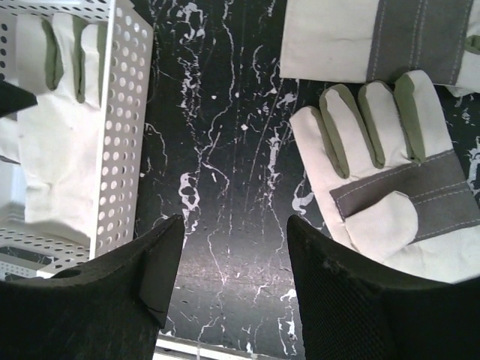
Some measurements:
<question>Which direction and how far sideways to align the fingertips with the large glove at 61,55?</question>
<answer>Left 20.5 centimetres.</answer>
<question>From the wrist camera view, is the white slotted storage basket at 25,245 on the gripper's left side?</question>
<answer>Yes.</answer>
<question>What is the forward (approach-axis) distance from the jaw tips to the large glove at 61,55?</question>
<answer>24.7 centimetres.</answer>
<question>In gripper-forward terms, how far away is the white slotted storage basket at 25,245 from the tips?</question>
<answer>8.3 centimetres.</answer>
